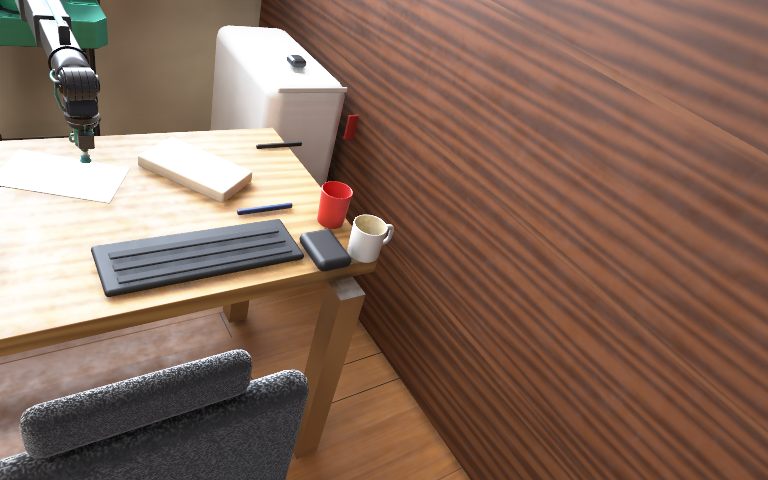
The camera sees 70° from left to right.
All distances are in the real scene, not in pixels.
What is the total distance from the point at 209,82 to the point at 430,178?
5.093 feet

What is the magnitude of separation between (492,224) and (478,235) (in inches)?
2.67

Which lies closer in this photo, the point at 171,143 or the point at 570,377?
the point at 570,377

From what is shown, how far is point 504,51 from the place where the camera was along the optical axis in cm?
138.6

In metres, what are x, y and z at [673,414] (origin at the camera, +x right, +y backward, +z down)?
(0.616, -1.165, 0.372)

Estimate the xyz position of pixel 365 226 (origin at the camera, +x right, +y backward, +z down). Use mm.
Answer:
(-46, -1374, -34)

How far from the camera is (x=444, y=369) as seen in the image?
5.918ft

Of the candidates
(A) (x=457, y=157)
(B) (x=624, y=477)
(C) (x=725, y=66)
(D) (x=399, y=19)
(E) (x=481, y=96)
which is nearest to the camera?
(C) (x=725, y=66)

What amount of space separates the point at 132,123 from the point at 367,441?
1.889 metres

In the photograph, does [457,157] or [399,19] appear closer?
[457,157]

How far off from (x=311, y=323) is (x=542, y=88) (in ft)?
4.194

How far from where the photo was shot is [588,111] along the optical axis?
1.217 meters

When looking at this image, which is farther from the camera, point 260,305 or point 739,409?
point 260,305

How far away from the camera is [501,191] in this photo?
1.470m

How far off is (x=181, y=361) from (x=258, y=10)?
169.7 cm

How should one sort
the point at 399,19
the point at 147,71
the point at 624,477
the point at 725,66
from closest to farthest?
the point at 725,66 → the point at 624,477 → the point at 399,19 → the point at 147,71

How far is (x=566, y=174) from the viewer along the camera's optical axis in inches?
50.84

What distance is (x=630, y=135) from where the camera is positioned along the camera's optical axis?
3.758 ft

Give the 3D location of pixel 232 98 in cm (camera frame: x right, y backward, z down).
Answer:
(-57.0, -205.8, -53.2)

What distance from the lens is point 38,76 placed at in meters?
2.309

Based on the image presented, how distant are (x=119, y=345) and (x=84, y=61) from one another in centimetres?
102.3

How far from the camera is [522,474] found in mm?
1577

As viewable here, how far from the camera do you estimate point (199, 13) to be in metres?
2.492
